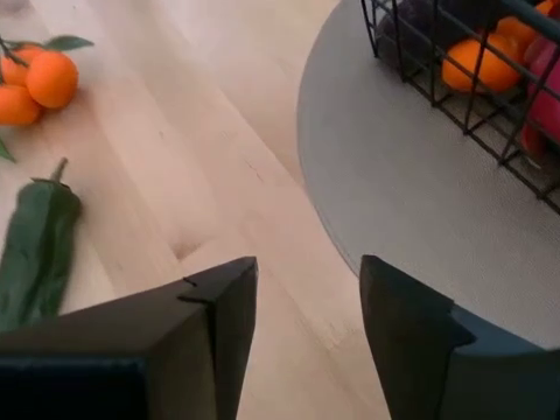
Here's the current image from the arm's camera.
Q: How far is the point at x=251, y=154 from where the picture was taken? (Unit: metres) Digits only.
A: 0.277
Q: Which is the more distant of the point at x=351, y=160 and the point at x=280, y=363?
A: point at x=351, y=160
Q: depth from camera for the point at x=533, y=176
(Unit: metres) Digits only.
A: 0.235
Q: Compare the depth of the point at x=480, y=209 and the point at x=327, y=107; which is closer to the camera?
A: point at x=480, y=209
